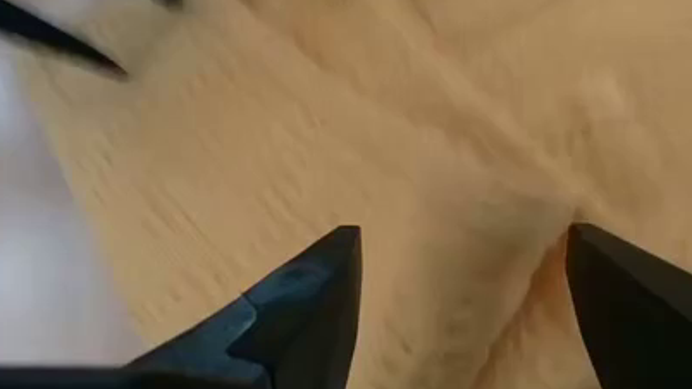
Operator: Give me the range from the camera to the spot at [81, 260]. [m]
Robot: around 0.237 meters
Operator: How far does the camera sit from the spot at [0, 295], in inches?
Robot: around 9.8 inches
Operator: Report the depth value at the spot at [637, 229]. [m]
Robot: around 0.160 meters
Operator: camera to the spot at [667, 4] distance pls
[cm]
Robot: around 17.2 centimeters
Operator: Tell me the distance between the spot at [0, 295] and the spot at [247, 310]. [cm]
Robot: around 21.8 centimeters
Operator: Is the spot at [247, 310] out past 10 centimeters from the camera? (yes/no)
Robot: no
